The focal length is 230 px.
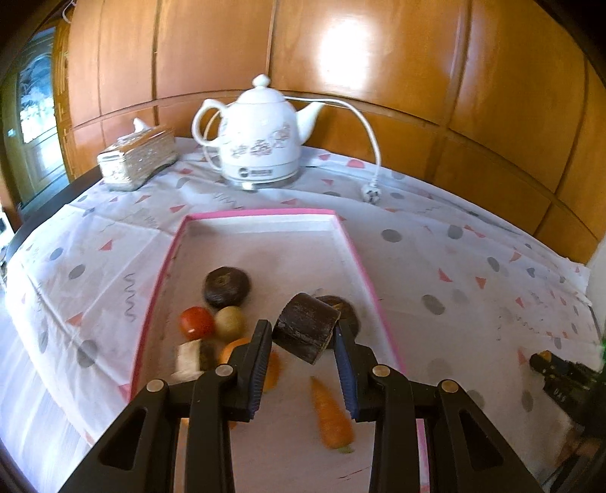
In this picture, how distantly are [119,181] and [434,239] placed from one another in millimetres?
600

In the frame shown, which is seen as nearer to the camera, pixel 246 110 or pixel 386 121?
pixel 246 110

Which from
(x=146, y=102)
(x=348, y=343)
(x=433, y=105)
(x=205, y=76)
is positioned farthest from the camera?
(x=146, y=102)

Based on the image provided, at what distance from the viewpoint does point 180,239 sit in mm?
236

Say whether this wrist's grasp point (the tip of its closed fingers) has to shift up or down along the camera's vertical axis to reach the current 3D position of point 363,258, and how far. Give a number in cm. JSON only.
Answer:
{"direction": "up", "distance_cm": 4.1}

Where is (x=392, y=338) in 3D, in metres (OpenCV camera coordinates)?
(0.071, 0.057, 0.165)

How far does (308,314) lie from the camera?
11.0cm

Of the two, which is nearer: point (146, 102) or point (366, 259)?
point (366, 259)

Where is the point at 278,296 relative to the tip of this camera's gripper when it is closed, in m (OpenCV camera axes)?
(-0.021, -0.004, 0.083)

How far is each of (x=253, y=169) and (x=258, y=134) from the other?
59mm

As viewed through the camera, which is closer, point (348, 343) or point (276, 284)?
point (348, 343)

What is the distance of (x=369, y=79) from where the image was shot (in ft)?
1.117

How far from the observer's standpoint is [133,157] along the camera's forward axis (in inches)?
13.25

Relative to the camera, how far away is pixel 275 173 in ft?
1.209

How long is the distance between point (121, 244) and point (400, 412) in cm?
34.9

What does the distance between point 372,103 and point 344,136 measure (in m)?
0.100

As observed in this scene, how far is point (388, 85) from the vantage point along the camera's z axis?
338mm

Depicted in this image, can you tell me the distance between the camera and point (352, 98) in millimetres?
380

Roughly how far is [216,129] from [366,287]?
21.01 inches

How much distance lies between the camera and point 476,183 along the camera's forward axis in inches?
15.70

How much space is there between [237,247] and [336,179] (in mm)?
264

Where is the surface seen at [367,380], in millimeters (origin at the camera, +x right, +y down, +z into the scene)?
(23, 40, 71)

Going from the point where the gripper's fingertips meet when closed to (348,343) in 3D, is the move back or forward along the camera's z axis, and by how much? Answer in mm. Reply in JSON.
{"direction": "back", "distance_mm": 39}

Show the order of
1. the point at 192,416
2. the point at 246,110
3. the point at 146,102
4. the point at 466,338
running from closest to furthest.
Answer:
the point at 192,416 < the point at 466,338 < the point at 246,110 < the point at 146,102

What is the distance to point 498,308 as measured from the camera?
236mm

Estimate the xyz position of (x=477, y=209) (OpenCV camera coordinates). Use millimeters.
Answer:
(413, -128, 419)

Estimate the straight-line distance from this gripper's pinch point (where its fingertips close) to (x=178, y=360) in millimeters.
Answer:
88
